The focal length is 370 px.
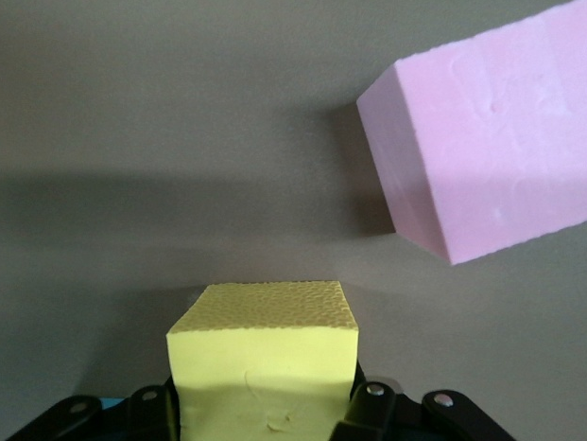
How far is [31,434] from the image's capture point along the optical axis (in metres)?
0.094

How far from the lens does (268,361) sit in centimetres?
11.0

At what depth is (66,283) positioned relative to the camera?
17.3 cm

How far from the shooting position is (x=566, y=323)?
17.4 cm

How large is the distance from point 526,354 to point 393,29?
165 millimetres

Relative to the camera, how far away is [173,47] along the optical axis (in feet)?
0.520

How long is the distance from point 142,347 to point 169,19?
0.151m

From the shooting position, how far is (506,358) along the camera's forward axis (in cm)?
17.7

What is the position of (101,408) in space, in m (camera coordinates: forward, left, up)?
(0.110, 0.058, -0.057)

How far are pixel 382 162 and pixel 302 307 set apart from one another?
6.8 centimetres

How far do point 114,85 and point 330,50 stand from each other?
9.6cm

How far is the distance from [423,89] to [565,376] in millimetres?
167

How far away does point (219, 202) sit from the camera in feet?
0.548

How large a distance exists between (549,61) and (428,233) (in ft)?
0.197

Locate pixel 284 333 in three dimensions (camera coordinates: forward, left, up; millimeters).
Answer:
(109, 3, -34)

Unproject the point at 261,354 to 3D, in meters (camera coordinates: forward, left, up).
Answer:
(0.110, 0.010, -0.040)

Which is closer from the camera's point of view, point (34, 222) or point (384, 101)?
point (384, 101)

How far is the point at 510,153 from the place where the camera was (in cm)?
10.6

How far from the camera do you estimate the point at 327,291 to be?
0.502ft

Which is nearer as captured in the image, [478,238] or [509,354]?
[478,238]

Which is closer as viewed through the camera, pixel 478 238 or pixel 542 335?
pixel 478 238
